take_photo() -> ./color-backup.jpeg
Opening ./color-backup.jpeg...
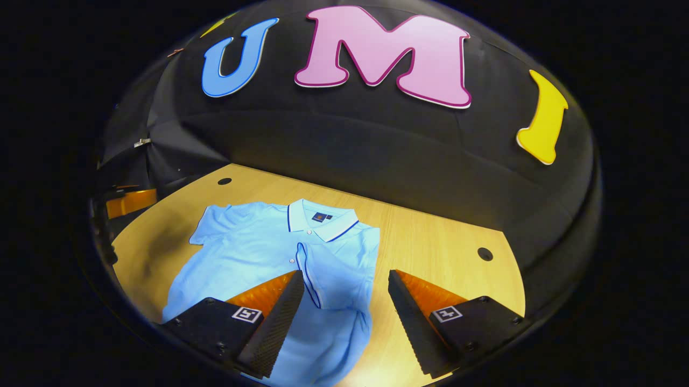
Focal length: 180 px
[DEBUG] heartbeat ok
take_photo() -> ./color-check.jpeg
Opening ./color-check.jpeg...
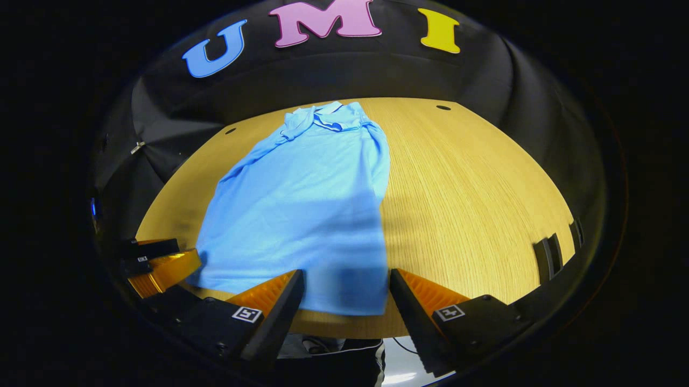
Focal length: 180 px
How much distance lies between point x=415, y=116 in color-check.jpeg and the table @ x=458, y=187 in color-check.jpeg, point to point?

30 centimeters

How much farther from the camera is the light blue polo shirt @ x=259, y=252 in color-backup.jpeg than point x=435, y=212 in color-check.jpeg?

9 centimeters

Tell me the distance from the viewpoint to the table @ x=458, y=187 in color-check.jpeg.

20 centimeters

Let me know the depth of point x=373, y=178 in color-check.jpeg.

23 centimeters

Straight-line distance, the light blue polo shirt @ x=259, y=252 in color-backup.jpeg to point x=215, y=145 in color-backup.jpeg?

56 centimeters

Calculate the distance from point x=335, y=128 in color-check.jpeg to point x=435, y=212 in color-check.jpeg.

29 centimeters

